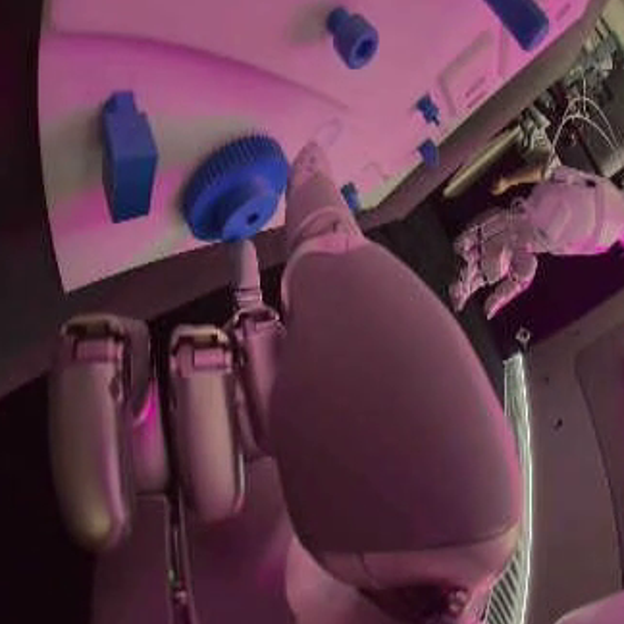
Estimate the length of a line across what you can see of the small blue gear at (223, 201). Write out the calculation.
Actual span ≈ 5.5 cm
Opposite edges: (191, 228), (283, 154)
Span in pixels = √((283 - 191)² + (228 - 154)²) = 118 px
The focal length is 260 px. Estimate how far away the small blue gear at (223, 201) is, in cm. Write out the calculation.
Distance = focal length · actual span / span in pixels = 260 · 5.5 / 118 = 12.1 cm
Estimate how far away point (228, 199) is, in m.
0.117
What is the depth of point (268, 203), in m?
0.131
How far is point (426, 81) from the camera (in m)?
0.157
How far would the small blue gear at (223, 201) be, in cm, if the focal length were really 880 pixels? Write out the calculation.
Distance = focal length · actual span / span in pixels = 880 · 5.5 / 118 = 41.0 cm
